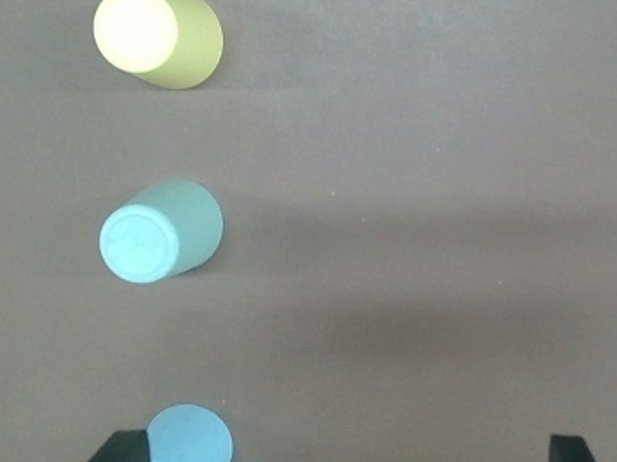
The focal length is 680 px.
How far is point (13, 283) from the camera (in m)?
0.560
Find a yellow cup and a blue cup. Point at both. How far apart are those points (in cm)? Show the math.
Yellow cup: at (159, 35), depth ≈ 44.6 cm
Blue cup: at (166, 229), depth ≈ 46.5 cm
Gap across the image ≈ 12.9 cm
Depth gap = 46.5 - 44.6 = 1.9 cm
Straight-line distance = sqrt(gap across the image^2 + depth gap^2) = sqrt(12.9^2 + 1.9^2) = 13.0 cm
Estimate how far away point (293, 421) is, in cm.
57.7
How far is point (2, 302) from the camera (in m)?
0.562
